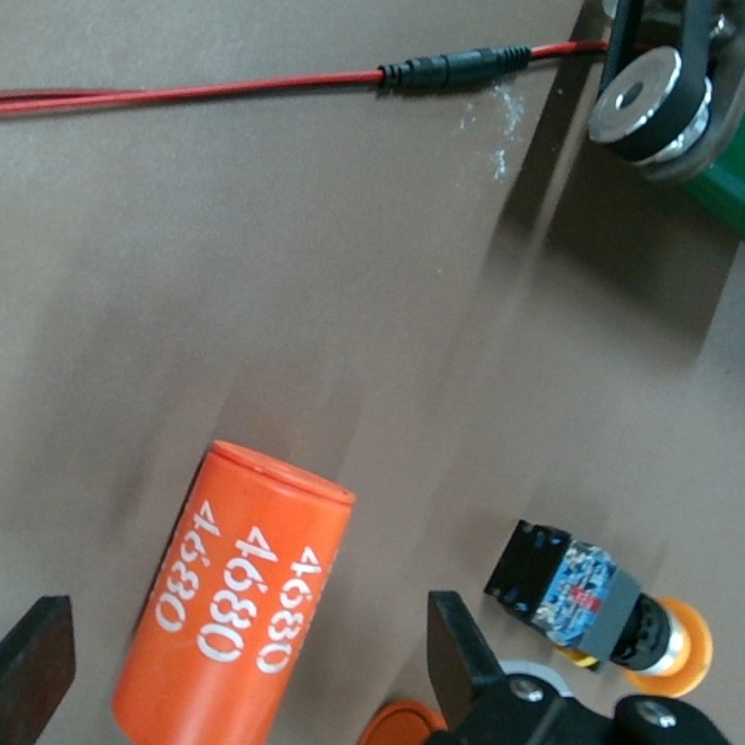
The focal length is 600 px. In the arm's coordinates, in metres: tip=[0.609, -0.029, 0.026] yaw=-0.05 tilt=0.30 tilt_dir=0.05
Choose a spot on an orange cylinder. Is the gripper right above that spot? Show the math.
Orange cylinder: pixel (235, 618)
Spot straight below the gripper: (254, 606)
Error right in the image ~ -0.007 m
Error up in the image ~ 0.001 m
Image right, in the arm's axes = (cos(yaw), sin(yaw)) = (cos(-0.05), sin(-0.05)) = (0.999, -0.050)
Image up, in the arm's axes = (-sin(yaw), cos(yaw)) = (0.050, 0.999)
Move = error right * image right + error up * image up = -0.007 * (0.999, -0.050) + 0.001 * (0.050, 0.999) = (-0.007, 0.001) m
Target = tip + move = (0.609, -0.029) + (-0.007, 0.001) = (0.602, -0.028) m
Length of the move = sqrt((-0.007)**2 + 0.001**2) = 0.007 m
Lined up (within 0.02 m)? 0.007 < 0.02, so yes
